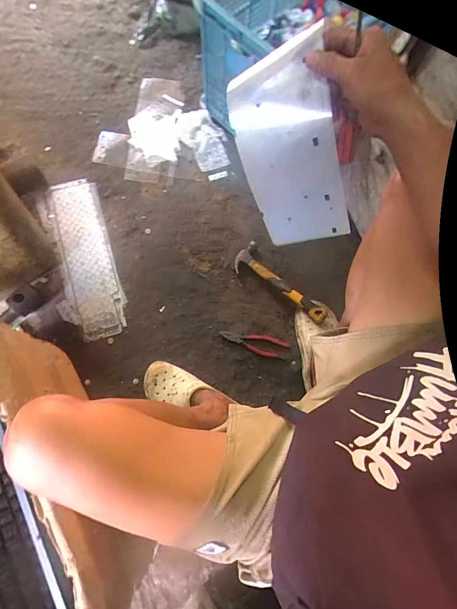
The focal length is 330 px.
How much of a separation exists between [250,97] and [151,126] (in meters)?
0.649

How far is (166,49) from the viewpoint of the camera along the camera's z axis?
932mm

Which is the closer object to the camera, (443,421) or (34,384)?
(443,421)

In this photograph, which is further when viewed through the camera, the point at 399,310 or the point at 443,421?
the point at 399,310

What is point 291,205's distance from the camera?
51.4cm

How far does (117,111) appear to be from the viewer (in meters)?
0.955

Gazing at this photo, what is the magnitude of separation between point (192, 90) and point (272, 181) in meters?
0.671

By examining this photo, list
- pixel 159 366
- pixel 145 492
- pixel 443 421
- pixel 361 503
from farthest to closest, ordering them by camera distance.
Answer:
1. pixel 159 366
2. pixel 145 492
3. pixel 443 421
4. pixel 361 503

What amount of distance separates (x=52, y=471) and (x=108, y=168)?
0.837 m

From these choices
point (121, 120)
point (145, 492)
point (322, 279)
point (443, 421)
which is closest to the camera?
point (443, 421)

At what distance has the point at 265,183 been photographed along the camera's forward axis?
49.4cm

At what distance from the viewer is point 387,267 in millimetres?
473

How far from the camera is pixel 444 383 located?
31.0 cm

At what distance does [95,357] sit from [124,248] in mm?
301

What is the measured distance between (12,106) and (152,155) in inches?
15.72

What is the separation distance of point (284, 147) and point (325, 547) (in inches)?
17.81

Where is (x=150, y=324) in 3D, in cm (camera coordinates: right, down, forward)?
(-19.8, 5.3, 82.7)

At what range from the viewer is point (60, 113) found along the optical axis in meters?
0.917

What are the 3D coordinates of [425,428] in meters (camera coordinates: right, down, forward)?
(0.169, 0.108, 0.287)

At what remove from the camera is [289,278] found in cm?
87.2

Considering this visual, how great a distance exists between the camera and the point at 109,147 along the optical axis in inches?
36.45

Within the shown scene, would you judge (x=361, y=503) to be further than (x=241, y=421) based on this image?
No

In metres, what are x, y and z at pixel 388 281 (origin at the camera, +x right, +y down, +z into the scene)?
(0.222, -0.031, 0.476)
